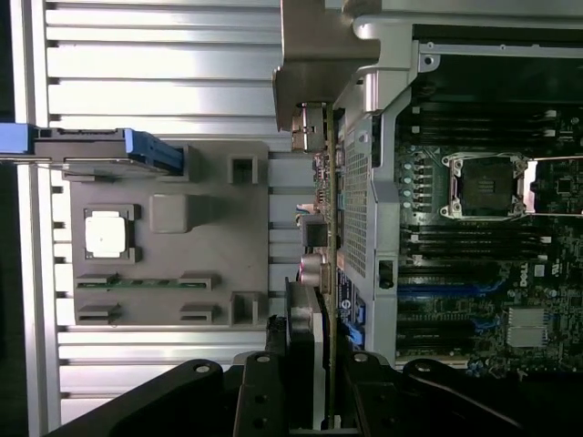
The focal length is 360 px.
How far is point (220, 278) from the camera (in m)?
0.406
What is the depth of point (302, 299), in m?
0.131
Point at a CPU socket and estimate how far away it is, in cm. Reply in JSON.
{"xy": [486, 187], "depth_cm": 39.2}
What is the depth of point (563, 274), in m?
0.404
